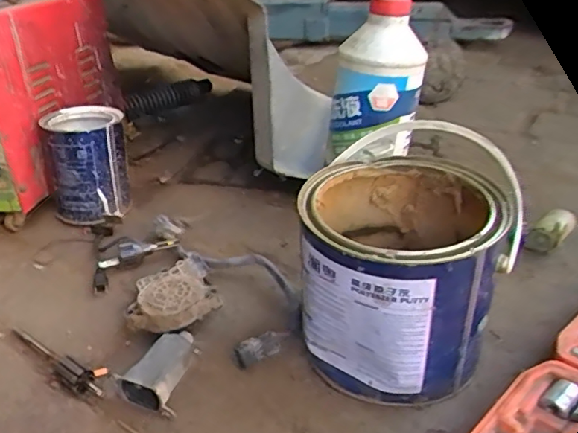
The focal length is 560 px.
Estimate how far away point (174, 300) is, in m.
0.549
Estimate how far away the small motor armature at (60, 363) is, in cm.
54.1
